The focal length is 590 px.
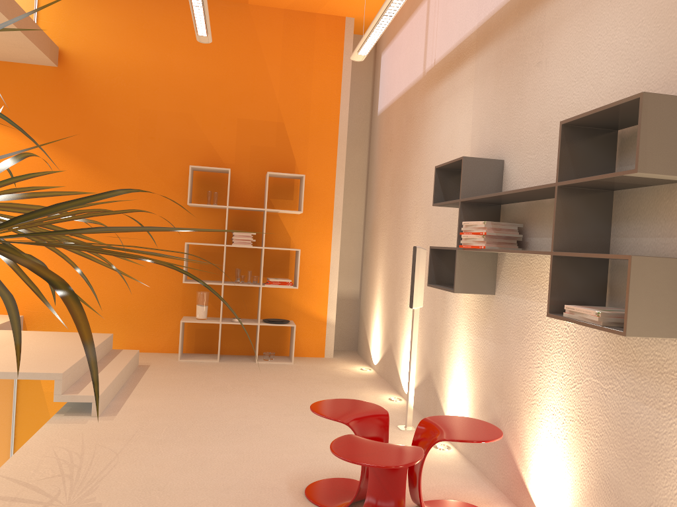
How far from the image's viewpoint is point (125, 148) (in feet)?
20.4

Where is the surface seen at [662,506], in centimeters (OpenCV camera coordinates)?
(112, 88, 203)

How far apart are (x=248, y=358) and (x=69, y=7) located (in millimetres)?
4125

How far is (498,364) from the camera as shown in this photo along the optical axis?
333 cm

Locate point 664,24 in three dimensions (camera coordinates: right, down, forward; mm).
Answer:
(1200, -847, 2161)

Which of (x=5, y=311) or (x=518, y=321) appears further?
(x=5, y=311)

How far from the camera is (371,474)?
8.81 feet

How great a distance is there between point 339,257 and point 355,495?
3.99 metres

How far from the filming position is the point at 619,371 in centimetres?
229

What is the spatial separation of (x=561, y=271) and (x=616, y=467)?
78 cm

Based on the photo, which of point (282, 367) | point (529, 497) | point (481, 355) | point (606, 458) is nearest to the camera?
point (606, 458)

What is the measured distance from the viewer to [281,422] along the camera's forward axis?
4.19 meters

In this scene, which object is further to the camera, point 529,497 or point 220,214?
point 220,214

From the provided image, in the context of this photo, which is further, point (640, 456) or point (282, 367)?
point (282, 367)

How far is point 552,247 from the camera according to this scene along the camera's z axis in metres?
2.36

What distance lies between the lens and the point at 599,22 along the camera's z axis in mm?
2562

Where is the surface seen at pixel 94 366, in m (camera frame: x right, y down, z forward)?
(-0.36, 0.16, 0.86)

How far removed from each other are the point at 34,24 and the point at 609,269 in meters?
5.34

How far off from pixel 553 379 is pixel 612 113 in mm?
1268

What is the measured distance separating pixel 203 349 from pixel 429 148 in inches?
132

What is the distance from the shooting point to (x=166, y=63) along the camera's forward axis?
6263 mm

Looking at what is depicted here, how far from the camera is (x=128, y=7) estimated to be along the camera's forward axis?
6183 millimetres

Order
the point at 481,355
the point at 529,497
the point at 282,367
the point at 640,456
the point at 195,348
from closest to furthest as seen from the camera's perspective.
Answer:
the point at 640,456 < the point at 529,497 < the point at 481,355 < the point at 282,367 < the point at 195,348
